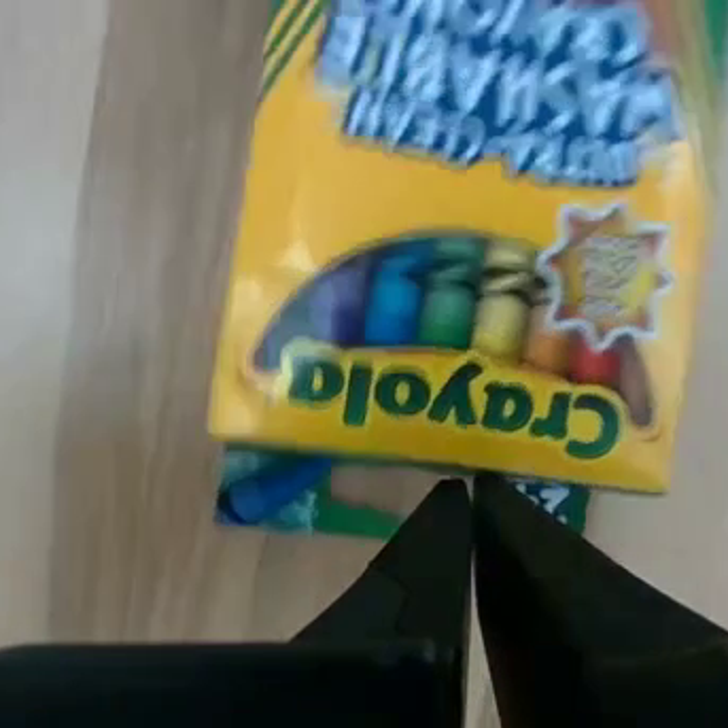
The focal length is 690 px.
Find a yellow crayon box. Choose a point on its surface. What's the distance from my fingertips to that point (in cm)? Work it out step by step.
Where the fingertips would meet: at (469, 509), depth ~ 11.0 cm
Yellow crayon box: at (457, 327), depth ~ 9.7 cm
Ahead = object depth - fingertip depth = 9.7 - 11.0 = -1.3 cm
Right of the fingertips ~ -0.3 cm
Down from the fingertips ~ -2.8 cm
Total distance = sqrt(ahead**2 + right**2 + down**2) = sqrt((-1.3)**2 + (-0.3)**2 + (-2.8)**2) = 3.1 cm
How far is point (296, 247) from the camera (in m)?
0.094
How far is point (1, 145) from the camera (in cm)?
11.6
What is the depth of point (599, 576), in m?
0.071
